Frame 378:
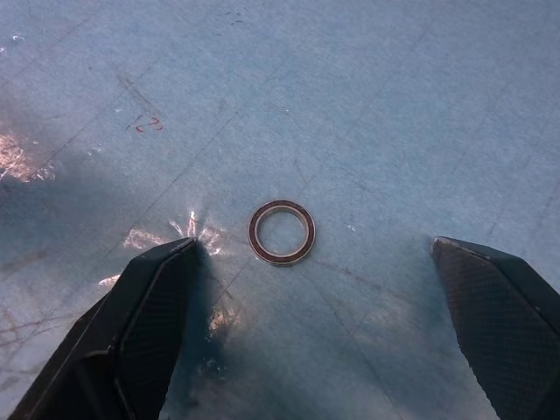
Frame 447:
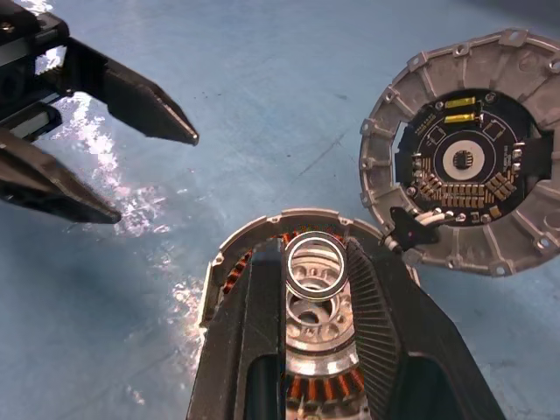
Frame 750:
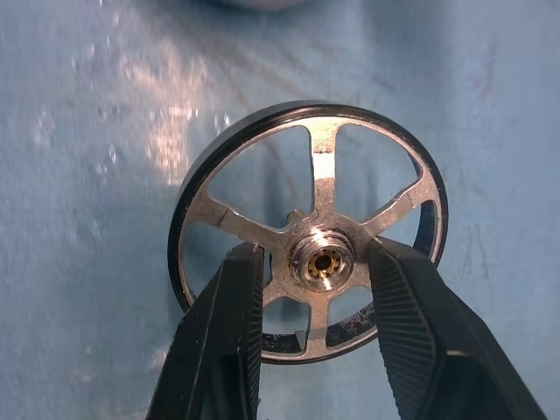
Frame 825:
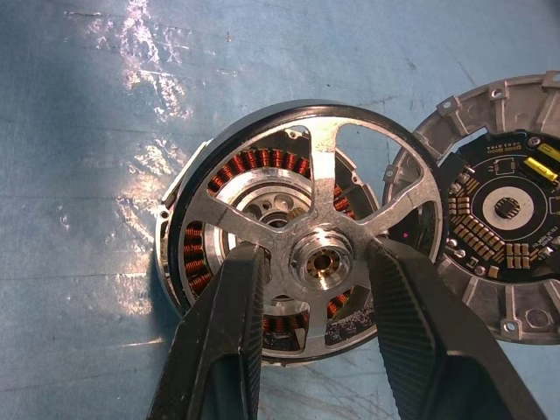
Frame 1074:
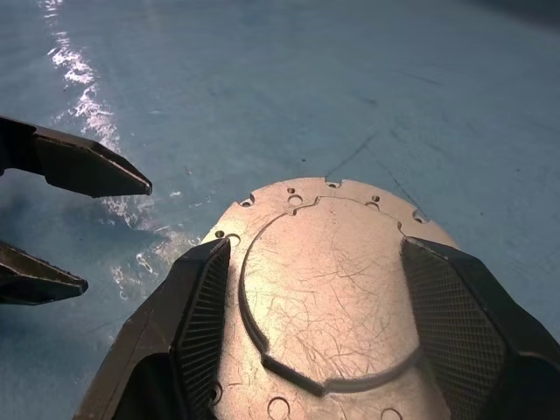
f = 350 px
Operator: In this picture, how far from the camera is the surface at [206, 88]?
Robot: 253 mm, roughly.
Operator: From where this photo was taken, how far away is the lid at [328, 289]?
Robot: The lid at [328, 289] sits about 98 mm away.
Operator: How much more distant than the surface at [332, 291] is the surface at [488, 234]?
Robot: Something like 67 mm.
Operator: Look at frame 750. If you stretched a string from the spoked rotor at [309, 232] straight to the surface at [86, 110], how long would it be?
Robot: Around 89 mm.
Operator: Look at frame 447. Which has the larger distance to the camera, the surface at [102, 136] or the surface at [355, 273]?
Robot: The surface at [102, 136] is farther.
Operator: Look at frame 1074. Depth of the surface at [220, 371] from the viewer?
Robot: Somewhere near 85 mm.
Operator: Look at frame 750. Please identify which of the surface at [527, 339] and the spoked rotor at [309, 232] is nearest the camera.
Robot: It looks like the spoked rotor at [309, 232] is nearer.
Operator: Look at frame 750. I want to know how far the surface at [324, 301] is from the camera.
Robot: Its depth is about 100 mm.
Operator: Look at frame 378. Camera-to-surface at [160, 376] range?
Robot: I'd say 74 mm.
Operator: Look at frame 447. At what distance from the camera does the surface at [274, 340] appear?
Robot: The depth is 62 mm.
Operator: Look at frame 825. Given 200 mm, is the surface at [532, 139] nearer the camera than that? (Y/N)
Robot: Y
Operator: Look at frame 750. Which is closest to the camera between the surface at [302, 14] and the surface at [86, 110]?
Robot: The surface at [86, 110] is closer to the camera.
